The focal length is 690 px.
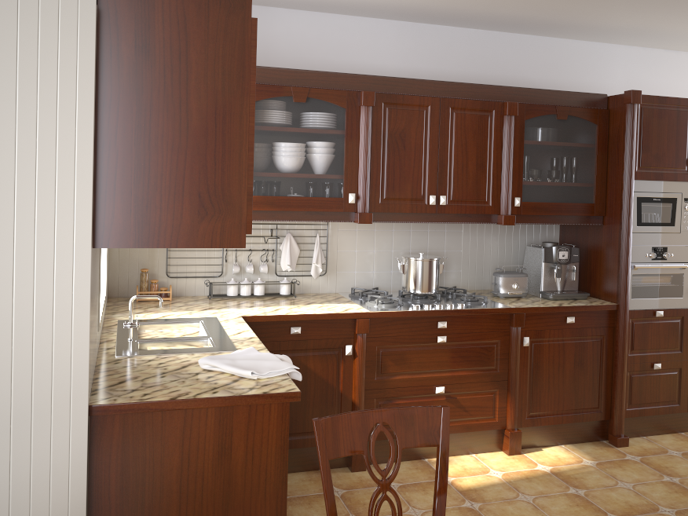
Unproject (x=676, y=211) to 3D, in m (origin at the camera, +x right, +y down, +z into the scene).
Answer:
(1.99, -0.28, 4.11)

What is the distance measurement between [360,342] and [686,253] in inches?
83.2

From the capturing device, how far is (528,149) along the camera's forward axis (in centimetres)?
390

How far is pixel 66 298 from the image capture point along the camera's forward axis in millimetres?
1880

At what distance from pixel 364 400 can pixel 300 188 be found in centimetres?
113

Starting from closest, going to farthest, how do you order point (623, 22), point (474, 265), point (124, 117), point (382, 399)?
point (124, 117) → point (382, 399) → point (623, 22) → point (474, 265)

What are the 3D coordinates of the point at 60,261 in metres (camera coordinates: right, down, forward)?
(-0.75, 0.01, 1.86)

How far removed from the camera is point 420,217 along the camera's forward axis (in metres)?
3.76

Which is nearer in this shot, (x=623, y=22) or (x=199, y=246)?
(x=199, y=246)

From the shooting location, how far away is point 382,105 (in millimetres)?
3605

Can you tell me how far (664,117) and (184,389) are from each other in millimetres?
3235

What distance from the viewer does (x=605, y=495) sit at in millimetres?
3418

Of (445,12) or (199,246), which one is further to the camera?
(445,12)

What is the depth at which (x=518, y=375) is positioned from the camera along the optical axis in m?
3.87

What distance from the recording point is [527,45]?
4327 mm

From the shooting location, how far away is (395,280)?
13.9ft

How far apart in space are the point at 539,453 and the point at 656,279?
1239mm

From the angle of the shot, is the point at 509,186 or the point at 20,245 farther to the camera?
the point at 509,186

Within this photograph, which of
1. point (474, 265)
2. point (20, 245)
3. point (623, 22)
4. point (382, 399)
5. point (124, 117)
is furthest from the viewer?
point (474, 265)

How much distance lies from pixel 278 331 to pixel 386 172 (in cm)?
100

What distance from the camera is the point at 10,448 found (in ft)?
5.96

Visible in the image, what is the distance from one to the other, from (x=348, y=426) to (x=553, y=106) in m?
2.87

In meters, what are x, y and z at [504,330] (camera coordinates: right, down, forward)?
(0.88, 0.39, 3.83)
